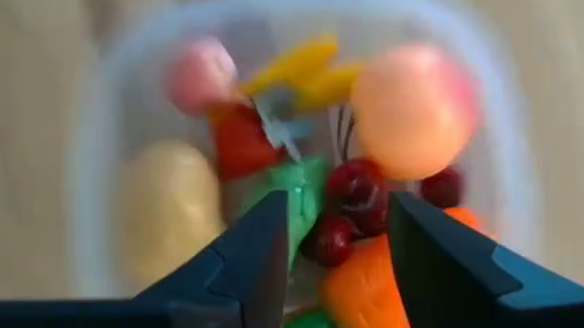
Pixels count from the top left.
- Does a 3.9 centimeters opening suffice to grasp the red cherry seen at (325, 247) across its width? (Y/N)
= Y
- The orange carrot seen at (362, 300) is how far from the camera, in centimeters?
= 16.2
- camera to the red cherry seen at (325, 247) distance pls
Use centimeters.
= 17.0
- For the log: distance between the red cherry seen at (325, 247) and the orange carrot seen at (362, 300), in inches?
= 0.9
